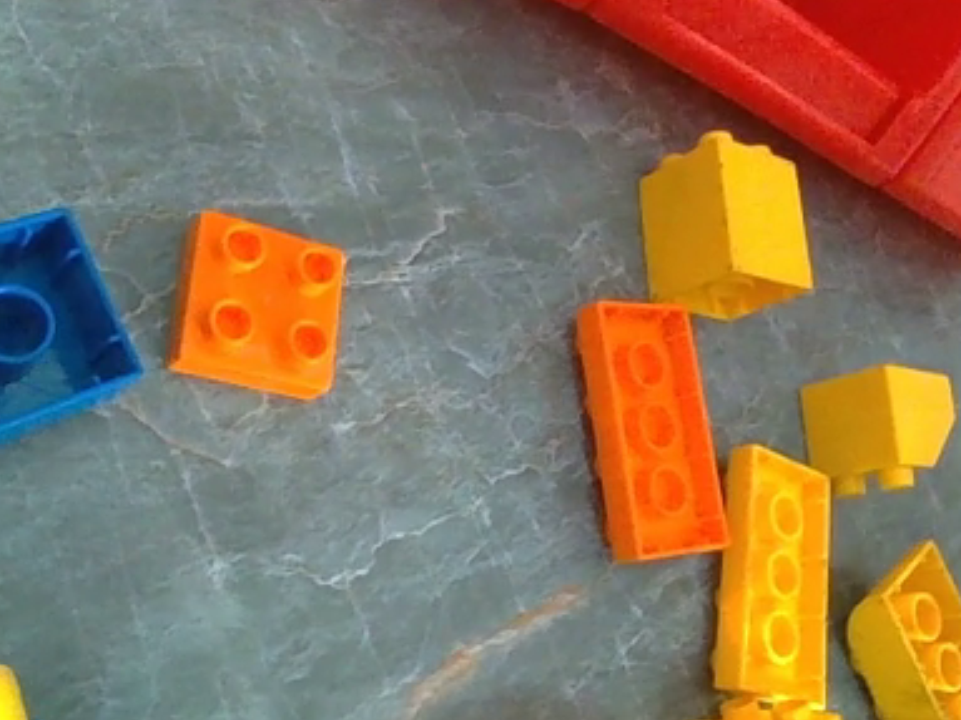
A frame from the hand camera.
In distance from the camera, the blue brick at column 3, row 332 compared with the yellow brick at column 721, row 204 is closer.
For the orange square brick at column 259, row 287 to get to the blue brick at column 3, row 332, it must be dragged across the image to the left.
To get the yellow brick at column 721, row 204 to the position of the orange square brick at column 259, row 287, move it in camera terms 106 mm to the left, 25 mm down and 60 mm back.
